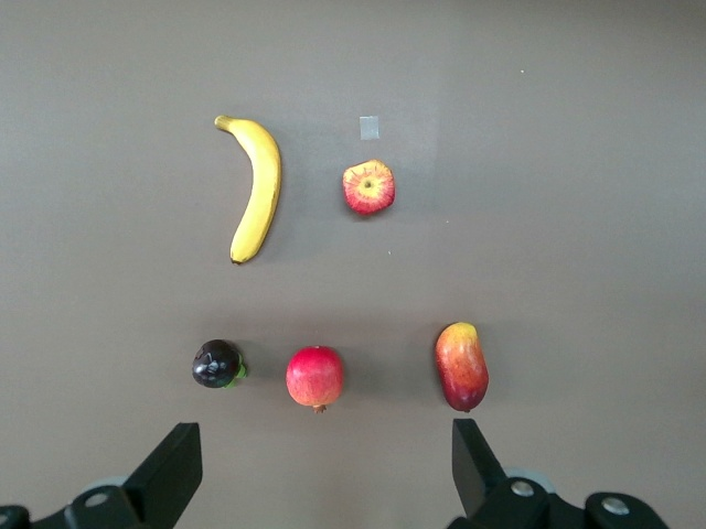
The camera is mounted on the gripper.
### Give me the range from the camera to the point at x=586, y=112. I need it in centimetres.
57.0

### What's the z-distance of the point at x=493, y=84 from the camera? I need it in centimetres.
56.3

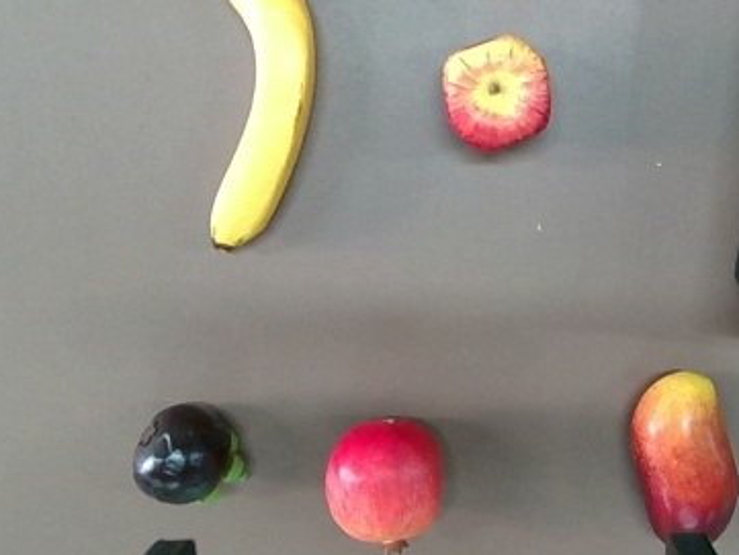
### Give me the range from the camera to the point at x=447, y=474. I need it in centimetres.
55.4

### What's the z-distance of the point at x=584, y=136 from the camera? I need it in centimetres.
50.5

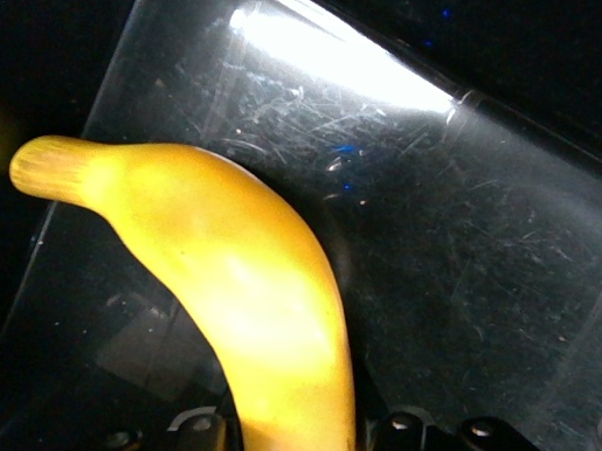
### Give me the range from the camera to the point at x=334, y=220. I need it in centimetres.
14.6

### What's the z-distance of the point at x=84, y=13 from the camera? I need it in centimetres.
12.4

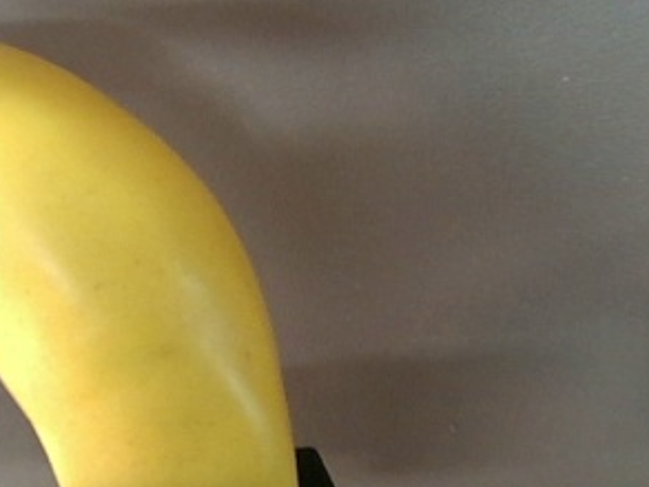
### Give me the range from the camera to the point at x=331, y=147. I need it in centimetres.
15.8

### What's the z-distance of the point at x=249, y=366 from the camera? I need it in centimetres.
11.9

